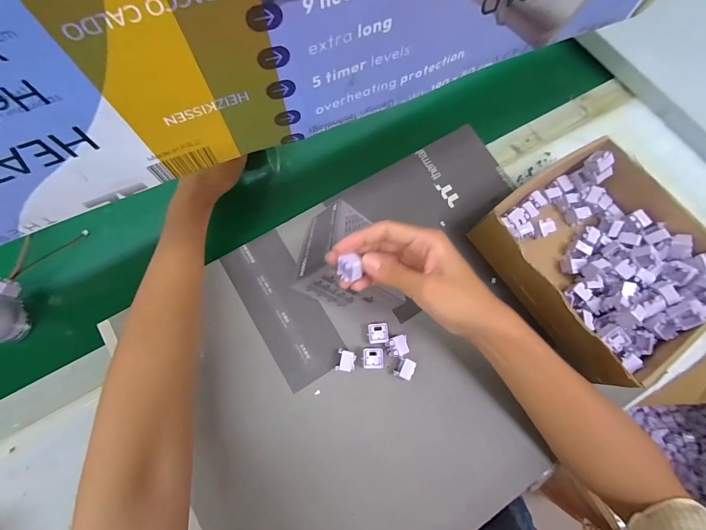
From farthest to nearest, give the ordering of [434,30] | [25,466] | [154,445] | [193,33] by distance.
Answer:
[25,466]
[154,445]
[434,30]
[193,33]

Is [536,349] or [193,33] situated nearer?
[193,33]

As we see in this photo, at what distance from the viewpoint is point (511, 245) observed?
0.329 metres

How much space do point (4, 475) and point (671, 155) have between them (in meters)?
0.859

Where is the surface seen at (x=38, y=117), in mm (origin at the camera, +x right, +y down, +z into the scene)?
(-103, -48, 108)

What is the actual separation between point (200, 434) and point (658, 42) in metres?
1.216

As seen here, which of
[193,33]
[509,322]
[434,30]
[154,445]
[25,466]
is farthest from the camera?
[25,466]

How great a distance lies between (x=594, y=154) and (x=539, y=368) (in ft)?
0.853

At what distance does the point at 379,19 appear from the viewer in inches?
5.09

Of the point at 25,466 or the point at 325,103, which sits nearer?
the point at 325,103

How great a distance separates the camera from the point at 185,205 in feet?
1.045

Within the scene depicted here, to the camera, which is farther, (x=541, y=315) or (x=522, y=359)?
(x=541, y=315)

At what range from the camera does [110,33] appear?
0.320 feet

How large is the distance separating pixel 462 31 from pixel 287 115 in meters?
0.090

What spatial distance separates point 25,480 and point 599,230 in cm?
65.0

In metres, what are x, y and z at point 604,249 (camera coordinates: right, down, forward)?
(0.289, -0.018, 0.382)

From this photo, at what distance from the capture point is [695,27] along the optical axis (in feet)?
2.351

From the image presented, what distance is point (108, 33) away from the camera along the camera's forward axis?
0.320 ft

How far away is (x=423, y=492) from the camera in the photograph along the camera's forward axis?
12.39 inches

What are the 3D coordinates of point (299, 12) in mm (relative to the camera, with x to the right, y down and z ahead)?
(-18, -86, 113)

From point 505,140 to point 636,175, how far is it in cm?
15.1

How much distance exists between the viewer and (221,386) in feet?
1.131

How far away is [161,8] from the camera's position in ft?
0.322
